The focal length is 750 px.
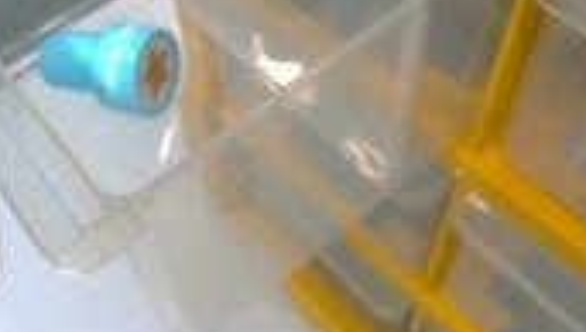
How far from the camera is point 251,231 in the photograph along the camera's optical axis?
15.1cm

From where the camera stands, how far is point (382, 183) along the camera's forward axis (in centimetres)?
18.5

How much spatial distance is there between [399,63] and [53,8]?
0.422ft

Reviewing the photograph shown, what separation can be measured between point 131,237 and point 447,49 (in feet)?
0.255

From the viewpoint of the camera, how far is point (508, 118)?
0.195 meters

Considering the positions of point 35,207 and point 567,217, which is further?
point 567,217

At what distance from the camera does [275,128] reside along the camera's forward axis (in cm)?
12.7

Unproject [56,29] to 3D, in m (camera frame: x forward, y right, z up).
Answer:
(0.231, -0.076, 0.044)

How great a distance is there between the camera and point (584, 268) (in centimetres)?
20.0

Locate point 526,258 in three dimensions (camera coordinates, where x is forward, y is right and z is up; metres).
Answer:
(0.214, 0.063, -0.025)

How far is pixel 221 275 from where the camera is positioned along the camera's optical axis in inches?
6.19

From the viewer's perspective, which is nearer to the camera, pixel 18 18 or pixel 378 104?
pixel 378 104

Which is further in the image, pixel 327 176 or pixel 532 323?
pixel 532 323

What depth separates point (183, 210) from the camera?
0.125m

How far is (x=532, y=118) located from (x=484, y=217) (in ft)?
0.135

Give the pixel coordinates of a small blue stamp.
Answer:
(114, 66)

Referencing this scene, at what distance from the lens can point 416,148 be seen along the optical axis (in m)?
0.187
